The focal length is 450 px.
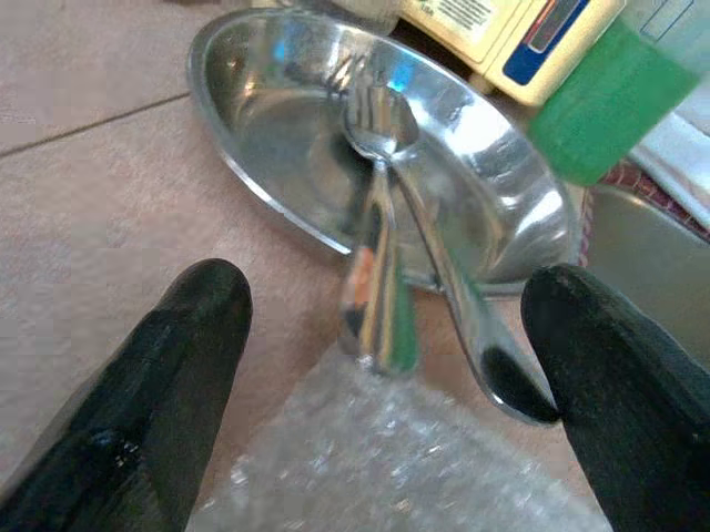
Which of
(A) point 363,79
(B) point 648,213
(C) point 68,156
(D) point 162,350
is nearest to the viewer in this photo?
(D) point 162,350

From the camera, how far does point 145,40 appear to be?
190 millimetres

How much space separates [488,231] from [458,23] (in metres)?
0.15

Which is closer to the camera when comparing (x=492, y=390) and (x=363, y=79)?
(x=492, y=390)

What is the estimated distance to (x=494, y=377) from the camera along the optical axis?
9.0 cm

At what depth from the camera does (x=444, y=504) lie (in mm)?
101

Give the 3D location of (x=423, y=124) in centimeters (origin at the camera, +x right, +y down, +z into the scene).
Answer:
(3.4, -7.1, 22.5)

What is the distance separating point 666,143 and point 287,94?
1.244 feet

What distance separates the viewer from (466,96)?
226 millimetres

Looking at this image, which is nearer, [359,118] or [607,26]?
[359,118]

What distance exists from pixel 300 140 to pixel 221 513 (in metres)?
0.14

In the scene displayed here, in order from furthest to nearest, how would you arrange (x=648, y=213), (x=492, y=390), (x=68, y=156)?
(x=648, y=213) → (x=68, y=156) → (x=492, y=390)

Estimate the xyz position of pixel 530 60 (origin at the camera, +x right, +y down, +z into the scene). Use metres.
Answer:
(0.103, -0.120, 0.259)

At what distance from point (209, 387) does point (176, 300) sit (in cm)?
1.6

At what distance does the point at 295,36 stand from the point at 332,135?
0.146ft

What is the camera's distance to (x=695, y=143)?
0.40 meters

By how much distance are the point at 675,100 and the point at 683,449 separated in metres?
0.26

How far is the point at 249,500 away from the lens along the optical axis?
0.09m

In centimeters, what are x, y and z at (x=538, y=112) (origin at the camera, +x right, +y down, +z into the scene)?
(11.8, -9.9, 28.5)

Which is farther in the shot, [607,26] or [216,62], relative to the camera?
[607,26]

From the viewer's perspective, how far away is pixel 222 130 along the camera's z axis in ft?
0.41

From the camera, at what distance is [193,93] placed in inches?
5.14

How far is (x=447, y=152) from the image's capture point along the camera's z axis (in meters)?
0.22
